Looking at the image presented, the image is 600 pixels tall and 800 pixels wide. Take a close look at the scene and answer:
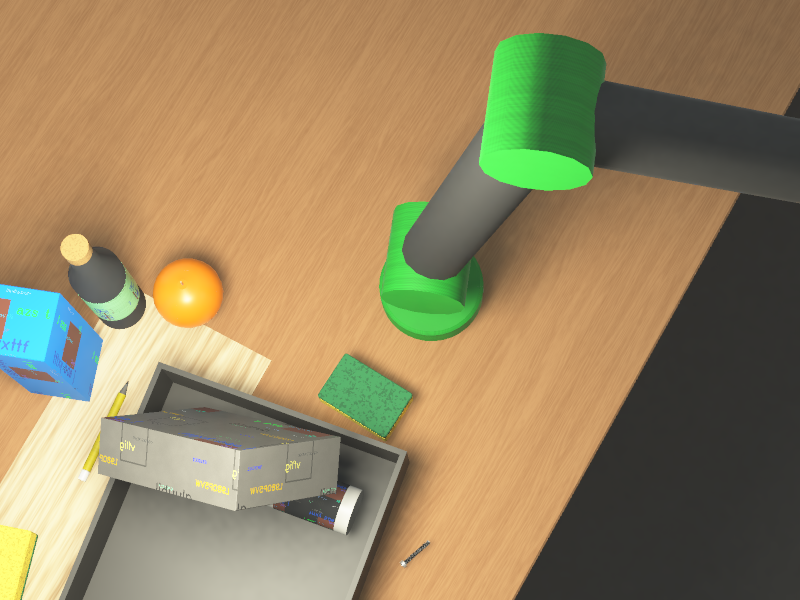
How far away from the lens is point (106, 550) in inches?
72.10

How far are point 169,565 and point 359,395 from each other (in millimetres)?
290

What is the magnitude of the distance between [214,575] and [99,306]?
1.086 ft

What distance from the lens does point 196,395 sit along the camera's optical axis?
1875mm

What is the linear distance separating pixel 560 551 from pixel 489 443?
90.8cm

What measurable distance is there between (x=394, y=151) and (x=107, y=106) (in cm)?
36.1

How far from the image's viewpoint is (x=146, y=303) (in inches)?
75.23

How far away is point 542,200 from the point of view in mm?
1924

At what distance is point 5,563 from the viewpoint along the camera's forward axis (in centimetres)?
180.3

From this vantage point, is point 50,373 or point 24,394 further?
point 24,394

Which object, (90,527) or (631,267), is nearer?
(90,527)

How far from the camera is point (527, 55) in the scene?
4.226 ft

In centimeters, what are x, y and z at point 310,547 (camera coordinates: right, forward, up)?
(-10.2, 182.2, -28.1)

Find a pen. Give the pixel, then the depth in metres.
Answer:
(95, 447), 1.856 metres

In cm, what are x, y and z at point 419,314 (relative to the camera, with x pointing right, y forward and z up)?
(2.3, 185.7, -1.7)

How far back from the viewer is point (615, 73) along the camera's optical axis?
1963mm

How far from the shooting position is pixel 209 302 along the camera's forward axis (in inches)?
72.66
